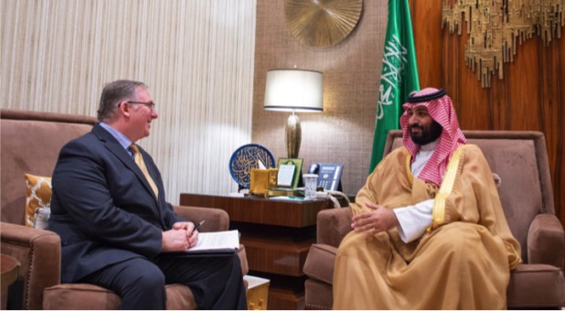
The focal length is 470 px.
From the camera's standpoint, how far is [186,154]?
3.19 metres

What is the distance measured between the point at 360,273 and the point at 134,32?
1934 mm

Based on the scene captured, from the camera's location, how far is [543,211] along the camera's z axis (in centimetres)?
225

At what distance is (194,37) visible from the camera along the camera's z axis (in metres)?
3.23

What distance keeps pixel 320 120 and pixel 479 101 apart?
1116 mm

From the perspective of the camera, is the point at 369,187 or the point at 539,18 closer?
the point at 369,187

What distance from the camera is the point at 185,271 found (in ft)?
5.60

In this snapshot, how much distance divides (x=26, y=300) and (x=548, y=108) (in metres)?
2.85

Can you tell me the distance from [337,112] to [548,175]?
60.3 inches

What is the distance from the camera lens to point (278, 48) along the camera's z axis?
3.73 metres

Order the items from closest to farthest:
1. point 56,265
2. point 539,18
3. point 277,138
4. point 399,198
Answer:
point 56,265 < point 399,198 < point 539,18 < point 277,138

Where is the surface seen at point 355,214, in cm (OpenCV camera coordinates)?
(33, 27, 215)

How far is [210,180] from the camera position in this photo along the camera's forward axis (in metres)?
3.44

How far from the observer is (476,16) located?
2996 mm

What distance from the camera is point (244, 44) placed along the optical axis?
373 cm

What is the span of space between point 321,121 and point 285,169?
0.63m

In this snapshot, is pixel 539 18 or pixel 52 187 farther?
pixel 539 18

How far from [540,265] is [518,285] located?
5.4 inches

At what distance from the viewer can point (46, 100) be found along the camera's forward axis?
7.64ft

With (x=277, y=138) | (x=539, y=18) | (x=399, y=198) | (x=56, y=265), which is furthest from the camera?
(x=277, y=138)

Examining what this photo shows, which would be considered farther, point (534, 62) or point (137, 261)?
point (534, 62)

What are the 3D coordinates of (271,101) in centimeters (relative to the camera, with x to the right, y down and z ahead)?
(-7, -36, 316)

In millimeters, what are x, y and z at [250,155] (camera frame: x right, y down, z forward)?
(-220, -3, 3174)
